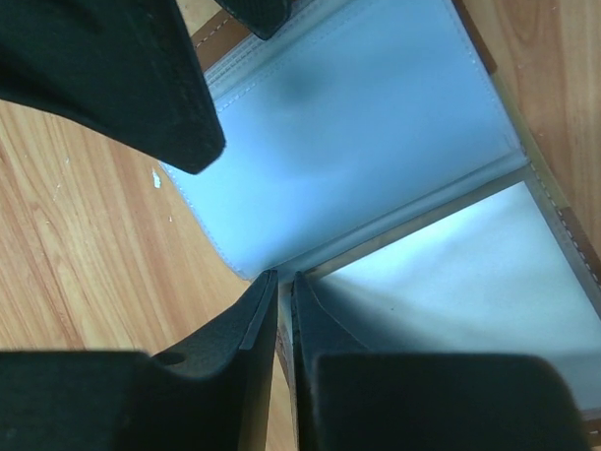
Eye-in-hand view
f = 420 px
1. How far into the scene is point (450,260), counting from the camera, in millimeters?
118 mm
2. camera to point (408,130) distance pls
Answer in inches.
4.5 in
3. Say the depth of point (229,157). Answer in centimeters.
12.8 cm
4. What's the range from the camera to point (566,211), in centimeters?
11.9 cm
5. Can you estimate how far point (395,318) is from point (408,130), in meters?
0.055 m
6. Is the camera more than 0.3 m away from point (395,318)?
no
